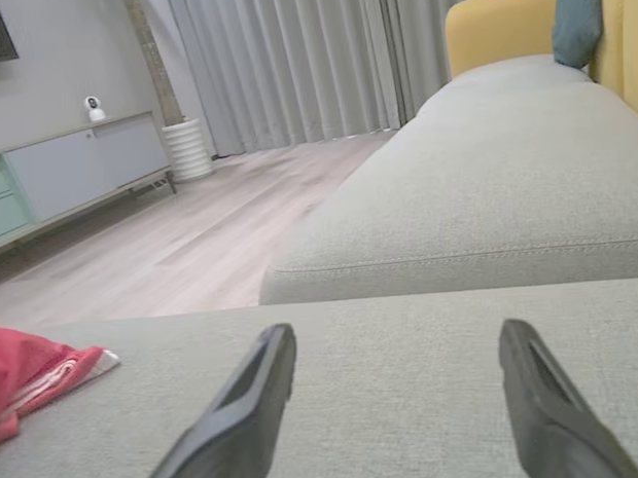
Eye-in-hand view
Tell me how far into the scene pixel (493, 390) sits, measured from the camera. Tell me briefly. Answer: The distance between the lens and pixel (493, 390) is 22.9 centimeters.
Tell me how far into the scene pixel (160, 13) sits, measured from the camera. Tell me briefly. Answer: The distance between the lens and pixel (160, 13) is 397.0 centimeters.
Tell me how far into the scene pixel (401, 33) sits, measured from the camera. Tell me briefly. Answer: The distance between the lens and pixel (401, 33) is 354.3 centimeters.
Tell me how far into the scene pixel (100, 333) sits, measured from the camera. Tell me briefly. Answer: The distance between the lens and pixel (100, 333) is 47.3 centimeters.
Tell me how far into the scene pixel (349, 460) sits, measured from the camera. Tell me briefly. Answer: The distance between the lens and pixel (349, 460) is 21.3 centimeters.
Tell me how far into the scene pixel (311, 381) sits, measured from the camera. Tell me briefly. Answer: The distance between the lens and pixel (311, 381) is 28.3 centimeters.
